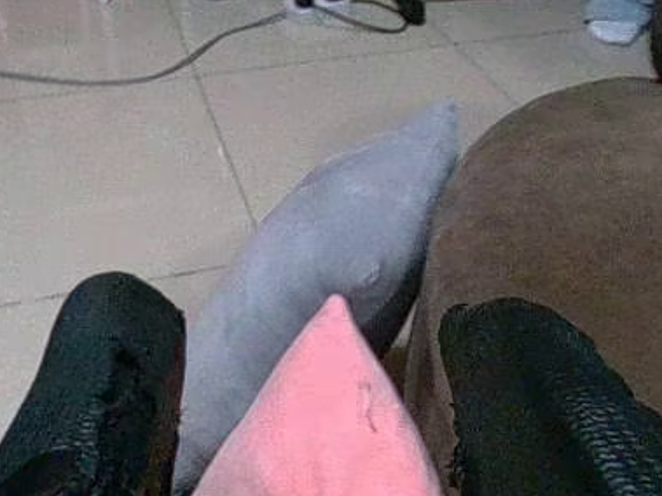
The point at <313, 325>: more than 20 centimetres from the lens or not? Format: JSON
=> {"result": true}
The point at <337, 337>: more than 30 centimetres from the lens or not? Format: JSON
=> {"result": true}
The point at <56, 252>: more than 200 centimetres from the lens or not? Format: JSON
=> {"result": false}
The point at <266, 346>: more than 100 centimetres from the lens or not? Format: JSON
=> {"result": false}
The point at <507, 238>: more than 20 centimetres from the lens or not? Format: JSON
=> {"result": true}
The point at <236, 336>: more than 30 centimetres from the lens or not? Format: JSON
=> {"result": true}
